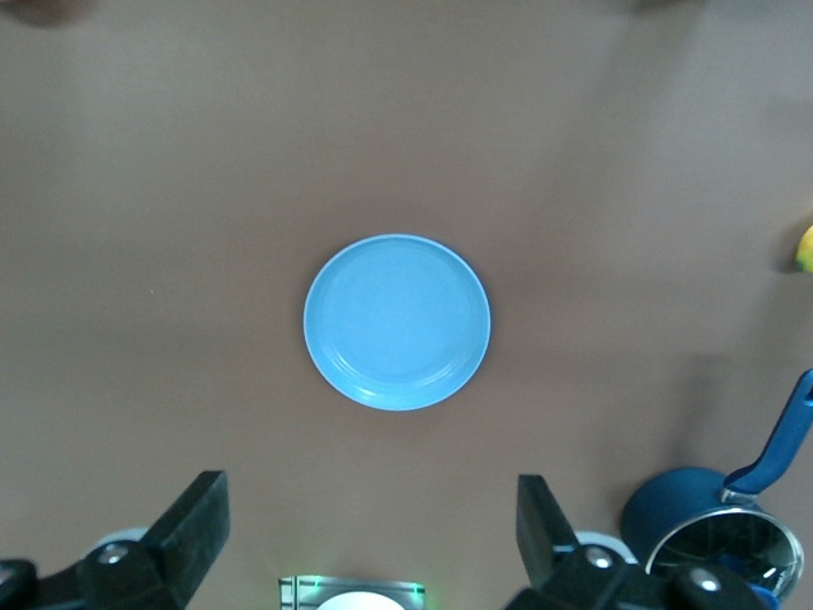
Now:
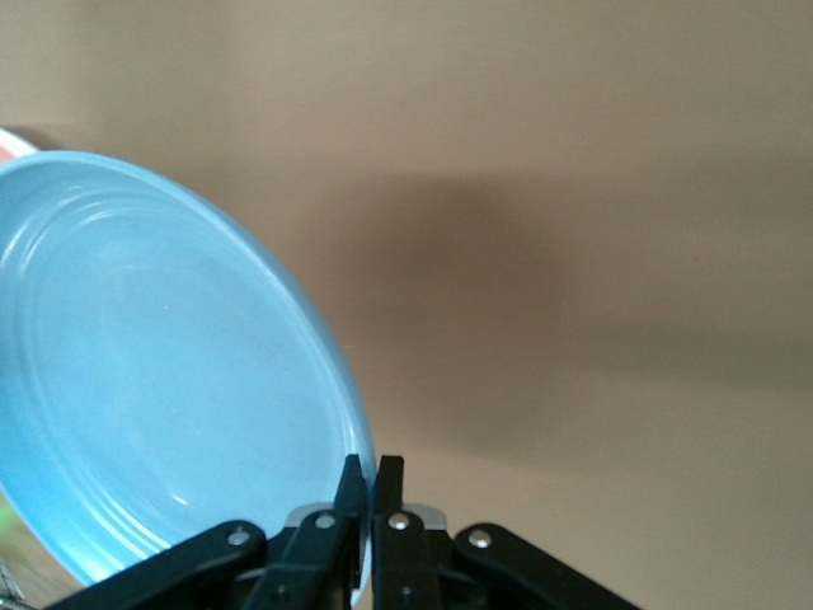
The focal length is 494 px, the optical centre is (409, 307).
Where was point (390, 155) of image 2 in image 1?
[179, 163]
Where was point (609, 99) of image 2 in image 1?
[300, 140]
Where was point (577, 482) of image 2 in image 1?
[308, 377]
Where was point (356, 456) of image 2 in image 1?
on the gripper
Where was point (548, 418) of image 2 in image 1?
[286, 334]
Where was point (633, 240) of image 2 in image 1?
[321, 217]
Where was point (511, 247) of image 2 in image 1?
[255, 221]
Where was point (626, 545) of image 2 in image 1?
[343, 420]
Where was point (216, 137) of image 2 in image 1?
[51, 143]
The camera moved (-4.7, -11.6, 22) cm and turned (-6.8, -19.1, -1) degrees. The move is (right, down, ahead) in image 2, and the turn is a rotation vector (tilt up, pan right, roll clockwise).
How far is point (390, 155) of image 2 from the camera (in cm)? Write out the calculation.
Same point in image 1: (179, 163)
Lens distortion: small
Corrected for the turn = (179, 163) rotated by (6.8, 19.1, 1) degrees = (356, 110)
Shift in y = 110 − 155 = -45 px
Pixels from centre = 110 − 307 = -197 px
Depth = (focal length × move down − pixels from centre × move ahead) / shift = (494 × (-11.6) − (-197) × 22) / (-45) = (-5730.4 − (-4334)) / (-45) = -1396.4 / (-45) = 31.0 cm
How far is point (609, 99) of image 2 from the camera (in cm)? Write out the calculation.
Same point in image 1: (300, 140)
Lens distortion: small
Corrected for the turn = (300, 140) rotated by (6.8, 19.1, 1) degrees = (469, 74)
Shift in x = 469 − 609 = -140 px
Pixels from centre = 469 − 409 = 60 px
Depth = (focal length × move right − pixels from centre × move ahead) / shift = (494 × (-4.7) − 60 × 22) / (-140) = (-2321.8 − 1320) / (-140) = -3641.8 / (-140) = 26.0 cm
